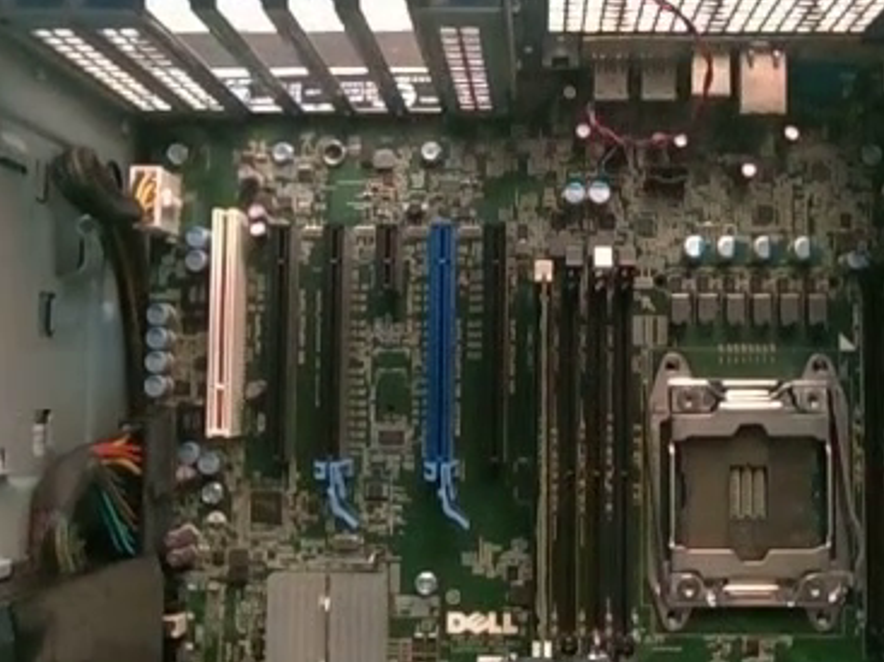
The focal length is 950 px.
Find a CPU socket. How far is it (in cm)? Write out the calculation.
Pixel: (755, 530)
Endpoints: (752, 606), (755, 378)
Span in pixels = √((755 - 752)² + (606 - 378)²) = 228 px
Real span ≈ 8.5 cm
Distance from the camera = focal length × real span / span in pixels = 950 × 8.5 / 228 = 35.4 cm
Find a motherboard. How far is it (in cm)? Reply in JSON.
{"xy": [591, 383], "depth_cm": 36.0}
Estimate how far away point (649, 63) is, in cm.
35.5
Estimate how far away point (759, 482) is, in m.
0.356
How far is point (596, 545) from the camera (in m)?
0.355
